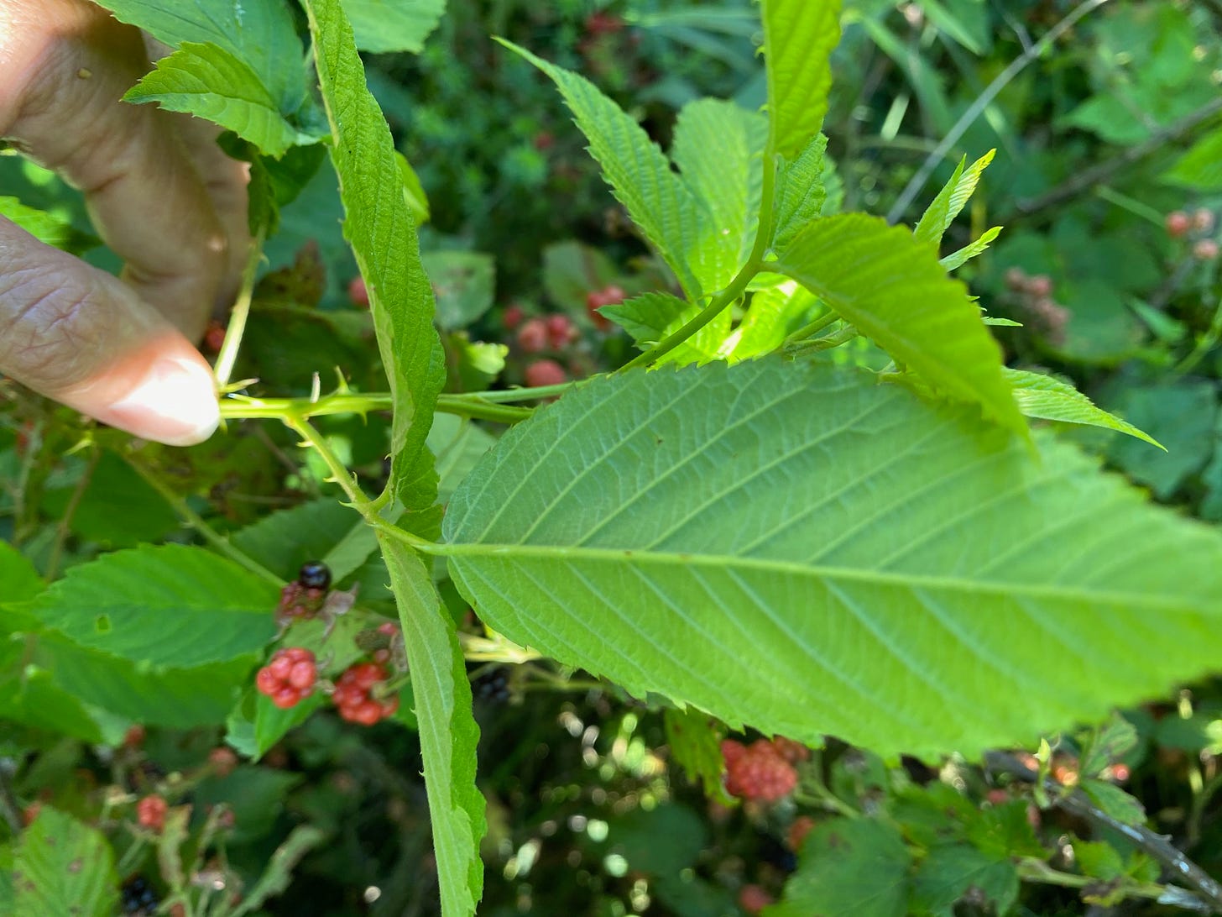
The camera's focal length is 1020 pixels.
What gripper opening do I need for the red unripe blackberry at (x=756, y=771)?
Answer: 0.5in.
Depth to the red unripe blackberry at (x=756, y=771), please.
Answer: 6.8in.
